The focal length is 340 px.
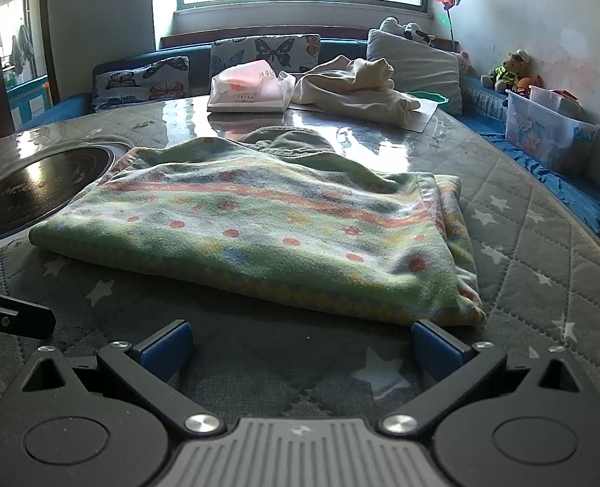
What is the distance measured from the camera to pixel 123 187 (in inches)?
9.60

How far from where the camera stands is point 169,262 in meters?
0.17

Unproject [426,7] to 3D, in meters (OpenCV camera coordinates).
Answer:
(1.079, -2.030, 2.211)

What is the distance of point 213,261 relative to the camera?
17.1 centimetres

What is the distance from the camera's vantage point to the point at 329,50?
5.589ft

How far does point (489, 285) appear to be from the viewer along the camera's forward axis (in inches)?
7.24

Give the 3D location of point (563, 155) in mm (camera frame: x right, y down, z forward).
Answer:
(1070, -357, 1022)

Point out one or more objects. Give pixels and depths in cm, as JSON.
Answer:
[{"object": "cushioned bench", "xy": [165, 76], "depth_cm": 160.8}, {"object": "plastic bin", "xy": [548, 133], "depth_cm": 106.1}]

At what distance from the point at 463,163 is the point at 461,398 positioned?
327 millimetres

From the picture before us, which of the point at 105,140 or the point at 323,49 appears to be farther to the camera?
the point at 323,49

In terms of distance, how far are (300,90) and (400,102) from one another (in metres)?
0.16

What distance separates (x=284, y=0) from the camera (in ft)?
7.00

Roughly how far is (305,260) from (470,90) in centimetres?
197.1

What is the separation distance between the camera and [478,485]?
0.04 metres

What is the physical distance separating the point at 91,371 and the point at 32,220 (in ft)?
0.92

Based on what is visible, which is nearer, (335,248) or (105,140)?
(335,248)

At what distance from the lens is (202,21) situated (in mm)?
2067

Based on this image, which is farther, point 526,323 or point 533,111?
point 533,111
